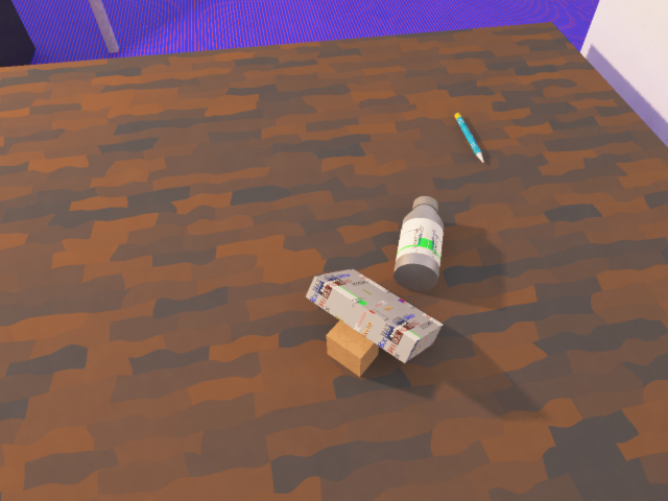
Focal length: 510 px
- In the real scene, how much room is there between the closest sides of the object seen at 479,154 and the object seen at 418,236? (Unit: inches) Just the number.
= 5.2
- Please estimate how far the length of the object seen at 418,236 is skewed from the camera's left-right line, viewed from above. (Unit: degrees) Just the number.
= 78
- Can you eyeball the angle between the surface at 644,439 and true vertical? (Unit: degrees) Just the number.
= 90
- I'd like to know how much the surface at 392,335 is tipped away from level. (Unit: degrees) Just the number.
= 50
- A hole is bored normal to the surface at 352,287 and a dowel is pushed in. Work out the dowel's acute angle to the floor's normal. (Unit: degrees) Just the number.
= 40
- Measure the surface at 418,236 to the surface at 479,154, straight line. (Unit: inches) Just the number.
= 8.6
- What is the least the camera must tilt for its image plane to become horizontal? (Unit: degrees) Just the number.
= 40
